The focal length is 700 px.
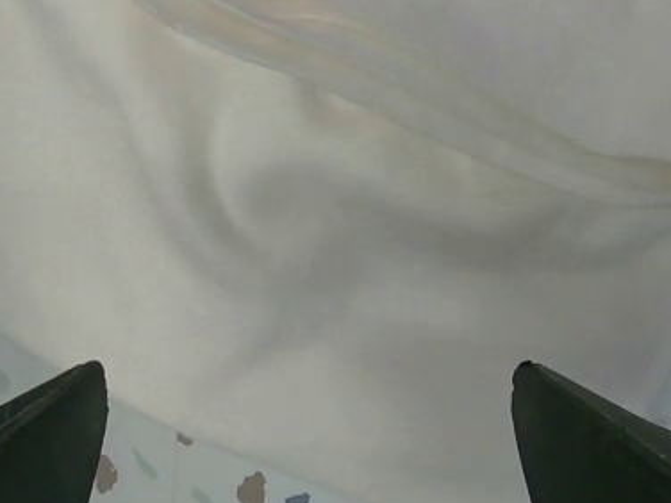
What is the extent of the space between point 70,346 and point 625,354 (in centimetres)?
18.8

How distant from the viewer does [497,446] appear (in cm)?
21.5

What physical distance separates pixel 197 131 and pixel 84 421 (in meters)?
0.12

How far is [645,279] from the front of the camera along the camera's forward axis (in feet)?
0.61

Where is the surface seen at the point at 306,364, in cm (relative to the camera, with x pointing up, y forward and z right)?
(-3.6, 22.3, -0.9)

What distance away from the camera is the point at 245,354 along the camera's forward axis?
0.732ft

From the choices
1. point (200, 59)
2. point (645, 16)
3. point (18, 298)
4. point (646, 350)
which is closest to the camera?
point (645, 16)

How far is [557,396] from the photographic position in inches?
4.80

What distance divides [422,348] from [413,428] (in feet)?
0.09

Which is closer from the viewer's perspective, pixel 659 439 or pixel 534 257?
pixel 659 439

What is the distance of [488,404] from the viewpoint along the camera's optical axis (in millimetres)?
212

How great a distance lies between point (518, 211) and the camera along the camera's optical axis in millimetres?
193

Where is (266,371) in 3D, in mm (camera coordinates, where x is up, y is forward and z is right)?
(-39, 223, -22)

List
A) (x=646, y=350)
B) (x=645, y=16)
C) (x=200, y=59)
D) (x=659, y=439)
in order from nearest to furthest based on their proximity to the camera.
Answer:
(x=659, y=439), (x=645, y=16), (x=646, y=350), (x=200, y=59)

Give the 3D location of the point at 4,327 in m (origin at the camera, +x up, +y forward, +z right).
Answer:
(-0.031, 0.279, -0.134)

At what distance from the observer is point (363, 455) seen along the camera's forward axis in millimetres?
228

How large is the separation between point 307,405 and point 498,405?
60mm

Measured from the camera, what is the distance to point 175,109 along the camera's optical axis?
224 mm

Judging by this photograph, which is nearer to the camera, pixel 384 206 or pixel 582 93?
pixel 582 93

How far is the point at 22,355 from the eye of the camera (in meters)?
0.29

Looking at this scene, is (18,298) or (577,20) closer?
(577,20)
